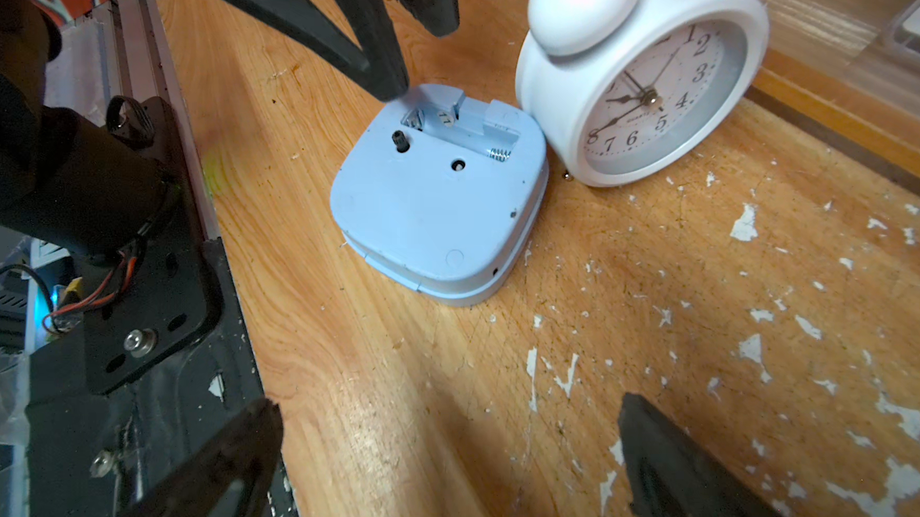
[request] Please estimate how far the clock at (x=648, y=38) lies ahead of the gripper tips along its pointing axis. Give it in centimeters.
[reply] Around 5.9 cm.
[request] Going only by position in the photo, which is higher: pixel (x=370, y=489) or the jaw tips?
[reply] The jaw tips.
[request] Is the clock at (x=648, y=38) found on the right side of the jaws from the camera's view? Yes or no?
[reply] Yes.
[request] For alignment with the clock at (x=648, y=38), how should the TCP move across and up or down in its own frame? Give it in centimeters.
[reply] Right: 6.2 cm; up: 8.5 cm.
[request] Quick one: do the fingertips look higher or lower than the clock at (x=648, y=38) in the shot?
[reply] Lower.
